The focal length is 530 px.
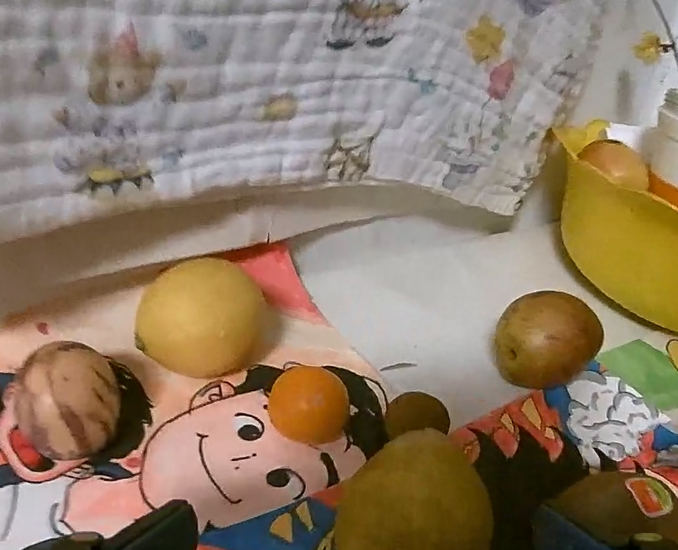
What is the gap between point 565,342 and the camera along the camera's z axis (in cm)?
24.6

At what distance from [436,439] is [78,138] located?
18.2 centimetres

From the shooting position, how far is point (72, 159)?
0.637 feet

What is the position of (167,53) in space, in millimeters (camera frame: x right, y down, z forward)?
(-72, -97, 203)

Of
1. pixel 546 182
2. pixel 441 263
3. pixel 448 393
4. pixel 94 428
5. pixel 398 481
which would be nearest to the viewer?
pixel 398 481

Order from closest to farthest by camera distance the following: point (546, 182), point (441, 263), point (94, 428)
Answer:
point (94, 428), point (441, 263), point (546, 182)

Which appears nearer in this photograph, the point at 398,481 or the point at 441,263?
the point at 398,481

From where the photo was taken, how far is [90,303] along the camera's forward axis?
0.265m

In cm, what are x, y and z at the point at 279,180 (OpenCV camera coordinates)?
(-3.0, -4.9, 26.6)

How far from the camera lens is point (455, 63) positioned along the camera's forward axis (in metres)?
0.278

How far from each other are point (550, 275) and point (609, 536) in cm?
30.5

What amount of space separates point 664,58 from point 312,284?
41.2 cm

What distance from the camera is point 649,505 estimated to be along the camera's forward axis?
15.2 cm

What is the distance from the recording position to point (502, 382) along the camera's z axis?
270mm

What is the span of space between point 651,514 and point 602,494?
0.067 ft

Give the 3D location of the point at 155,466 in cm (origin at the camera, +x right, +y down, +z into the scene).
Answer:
(-7.9, 7.8, 20.3)

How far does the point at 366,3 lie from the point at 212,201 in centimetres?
12.5

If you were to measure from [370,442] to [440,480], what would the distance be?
0.078 meters

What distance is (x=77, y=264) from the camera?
235 millimetres

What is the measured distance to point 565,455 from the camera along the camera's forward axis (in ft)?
0.747

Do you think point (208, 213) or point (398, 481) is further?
point (208, 213)

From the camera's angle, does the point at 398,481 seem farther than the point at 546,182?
No

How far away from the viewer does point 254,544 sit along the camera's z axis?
175 millimetres
